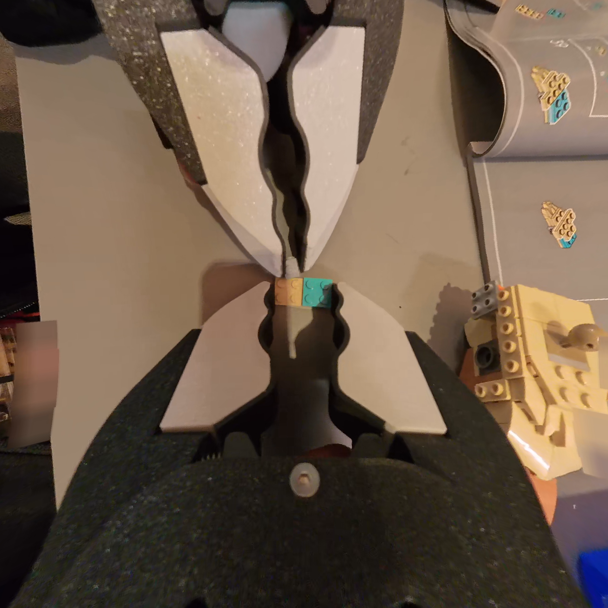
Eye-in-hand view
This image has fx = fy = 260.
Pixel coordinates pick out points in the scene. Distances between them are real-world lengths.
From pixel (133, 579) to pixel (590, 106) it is 24.7 cm.
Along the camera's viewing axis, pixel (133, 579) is 3.8 cm out.
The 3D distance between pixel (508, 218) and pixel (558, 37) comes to 10.4 cm.
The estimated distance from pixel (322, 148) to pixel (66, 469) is 19.7 cm.
